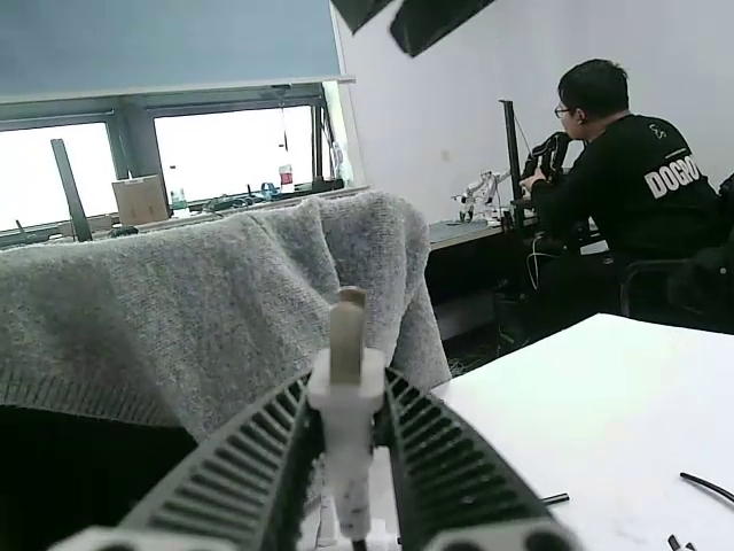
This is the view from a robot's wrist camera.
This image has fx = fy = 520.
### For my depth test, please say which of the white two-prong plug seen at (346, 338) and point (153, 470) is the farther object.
Point (153, 470)

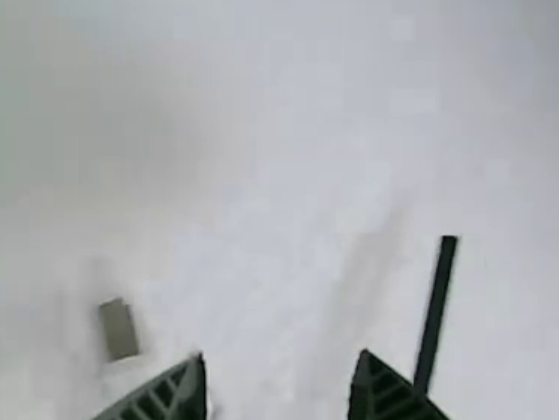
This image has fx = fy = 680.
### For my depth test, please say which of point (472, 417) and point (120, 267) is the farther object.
Point (472, 417)

